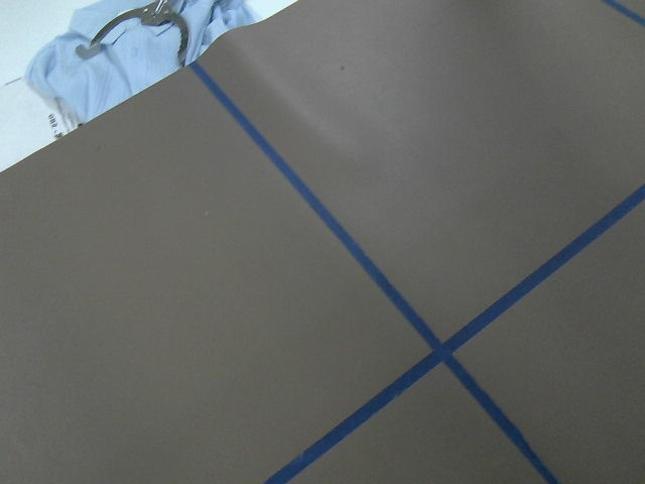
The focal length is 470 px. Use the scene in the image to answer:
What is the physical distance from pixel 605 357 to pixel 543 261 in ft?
0.276

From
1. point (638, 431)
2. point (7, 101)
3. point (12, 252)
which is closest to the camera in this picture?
point (638, 431)

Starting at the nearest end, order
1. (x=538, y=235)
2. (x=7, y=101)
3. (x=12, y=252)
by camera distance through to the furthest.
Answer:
(x=538, y=235)
(x=12, y=252)
(x=7, y=101)

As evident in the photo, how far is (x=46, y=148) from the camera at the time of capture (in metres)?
0.479

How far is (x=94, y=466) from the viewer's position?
0.351 meters

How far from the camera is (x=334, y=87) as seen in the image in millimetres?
478

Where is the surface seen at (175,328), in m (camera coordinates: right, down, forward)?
(-0.122, 0.069, 0.389)

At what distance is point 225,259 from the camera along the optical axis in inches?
16.17

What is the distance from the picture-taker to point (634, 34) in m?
0.471

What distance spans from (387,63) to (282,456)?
0.383m

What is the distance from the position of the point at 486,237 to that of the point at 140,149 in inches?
13.36

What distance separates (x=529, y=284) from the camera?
0.378 meters

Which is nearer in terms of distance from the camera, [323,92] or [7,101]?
[323,92]

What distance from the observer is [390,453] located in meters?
0.337

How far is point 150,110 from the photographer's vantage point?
1.597ft

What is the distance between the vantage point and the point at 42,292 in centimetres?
41.3

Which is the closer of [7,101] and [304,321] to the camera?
[304,321]

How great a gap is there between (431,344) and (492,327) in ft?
0.162

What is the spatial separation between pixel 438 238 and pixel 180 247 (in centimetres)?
22.7

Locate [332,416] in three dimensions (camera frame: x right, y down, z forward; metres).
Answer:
(0.007, 0.129, 0.351)

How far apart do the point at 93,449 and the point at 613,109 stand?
1.755 feet

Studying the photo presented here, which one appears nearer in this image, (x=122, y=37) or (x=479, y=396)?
(x=479, y=396)

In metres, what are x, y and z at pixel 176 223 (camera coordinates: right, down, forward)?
(-0.134, -0.020, 0.429)
